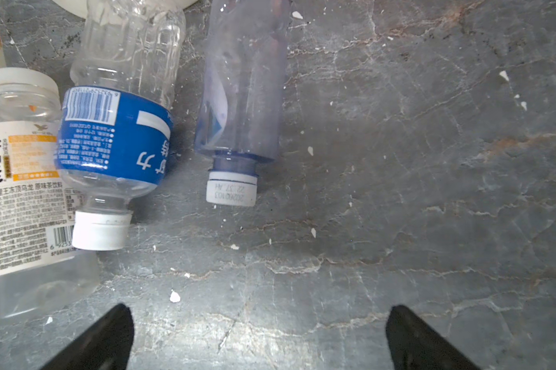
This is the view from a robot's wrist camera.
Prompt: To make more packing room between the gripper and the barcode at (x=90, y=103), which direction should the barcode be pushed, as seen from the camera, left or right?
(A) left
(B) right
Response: (A) left

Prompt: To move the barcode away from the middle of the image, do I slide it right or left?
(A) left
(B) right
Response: (A) left

